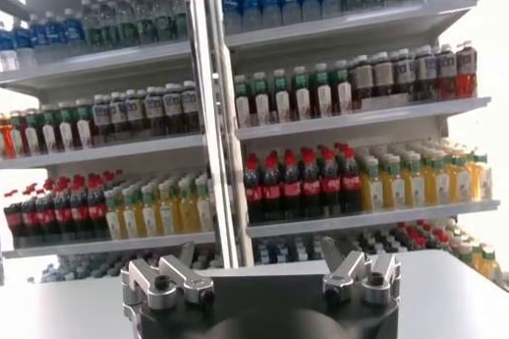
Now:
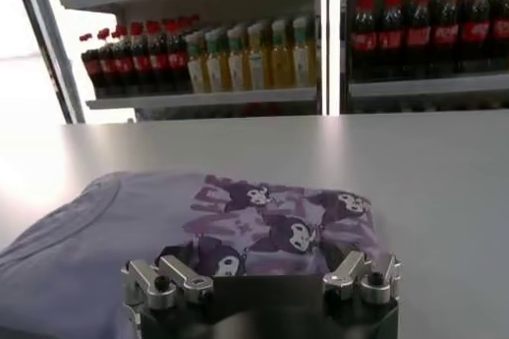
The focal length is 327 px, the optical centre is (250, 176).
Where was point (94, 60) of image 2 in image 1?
[17, 213]
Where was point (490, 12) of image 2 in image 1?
[338, 171]
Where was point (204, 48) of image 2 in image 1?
[121, 201]
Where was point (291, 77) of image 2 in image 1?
[197, 223]
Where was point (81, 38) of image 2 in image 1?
[5, 195]
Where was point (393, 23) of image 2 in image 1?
[272, 179]
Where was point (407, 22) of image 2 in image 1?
[282, 178]
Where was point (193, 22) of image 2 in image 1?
[115, 176]
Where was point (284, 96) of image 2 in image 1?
[191, 240]
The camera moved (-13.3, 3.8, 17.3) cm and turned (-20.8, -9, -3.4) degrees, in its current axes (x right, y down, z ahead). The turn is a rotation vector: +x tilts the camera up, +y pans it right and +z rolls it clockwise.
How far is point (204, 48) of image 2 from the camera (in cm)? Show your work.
Same point in image 1: (121, 201)
Lens distortion: small
With the camera's turn undone = (121, 201) rotated by (20.8, 9, 3.4) degrees = (176, 75)
Disparity in x = 176 - 204 = -28 px
Pixels from centre = 176 - 250 = -74 px
Depth = (focal length * move right - pixels from centre * move ahead) / disparity = (327 * (-13.3) - (-74) * 17.3) / (-28) = (-4349.1 - (-1280.2)) / (-28) = -3068.9 / (-28) = 109.6 cm
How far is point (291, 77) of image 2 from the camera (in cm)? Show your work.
Same point in image 1: (197, 223)
Lens distortion: small
With the camera's turn undone = (197, 223) rotated by (20.8, 9, 3.4) degrees = (250, 101)
Disparity in x = 250 - 291 = -41 px
Pixels from centre = 250 - 250 = 0 px
Depth = (focal length * move right - pixels from centre * move ahead) / disparity = (327 * (-13.3) - 0 * 17.3) / (-41) = (-4349.1 - 0) / (-41) = -4349.1 / (-41) = 106.1 cm
